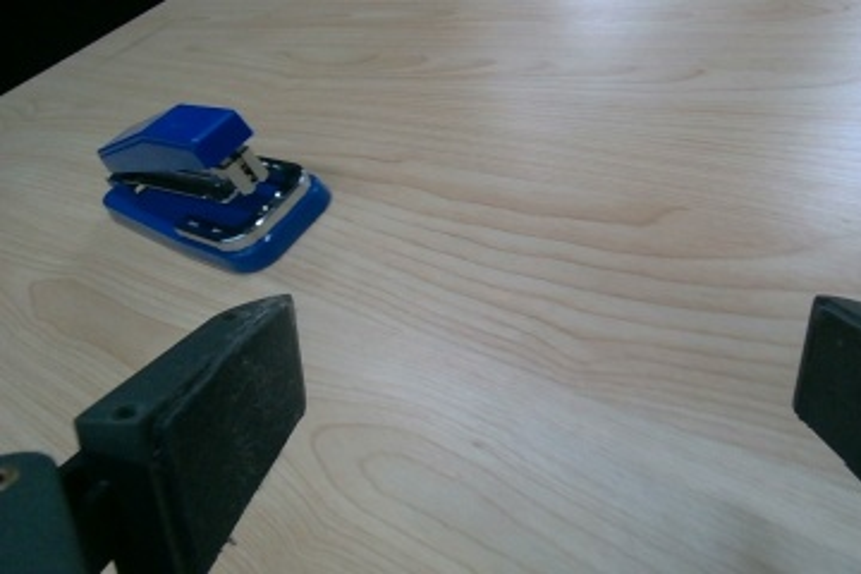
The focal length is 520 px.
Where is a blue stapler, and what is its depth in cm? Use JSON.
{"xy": [226, 202], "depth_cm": 22.2}
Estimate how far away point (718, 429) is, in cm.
14.0
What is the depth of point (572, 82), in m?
0.270
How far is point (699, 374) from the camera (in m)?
0.151
